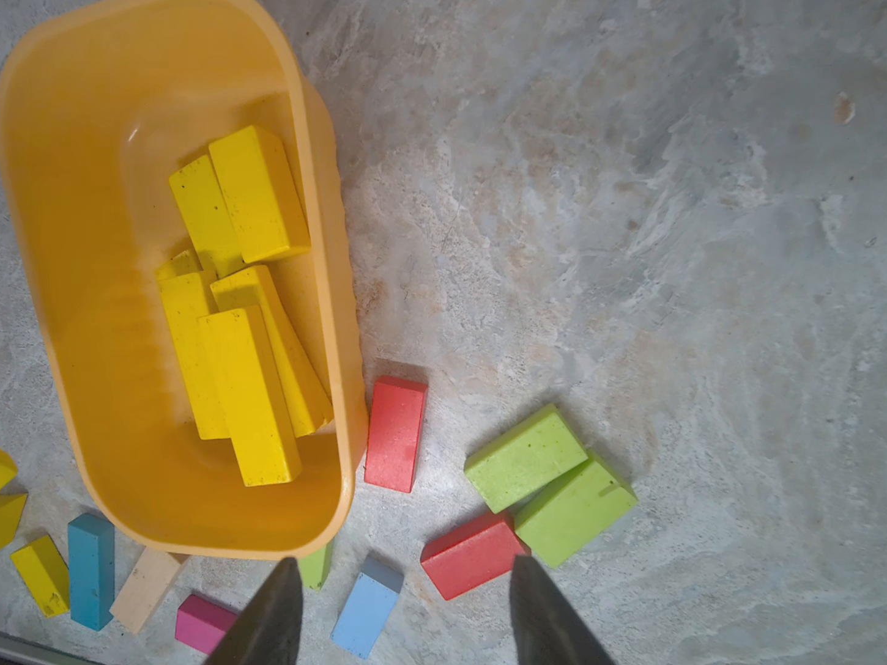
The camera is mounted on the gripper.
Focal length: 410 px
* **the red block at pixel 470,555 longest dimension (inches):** 2
